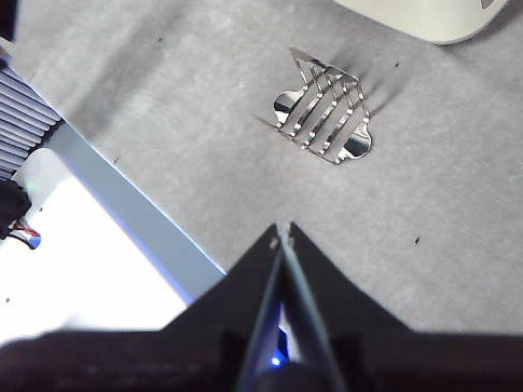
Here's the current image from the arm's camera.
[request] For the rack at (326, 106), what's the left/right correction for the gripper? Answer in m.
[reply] right by 0.041 metres
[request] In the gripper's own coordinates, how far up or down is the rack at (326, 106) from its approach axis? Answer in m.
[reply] down by 0.067 metres
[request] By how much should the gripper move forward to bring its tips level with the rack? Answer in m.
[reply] ~0.349 metres
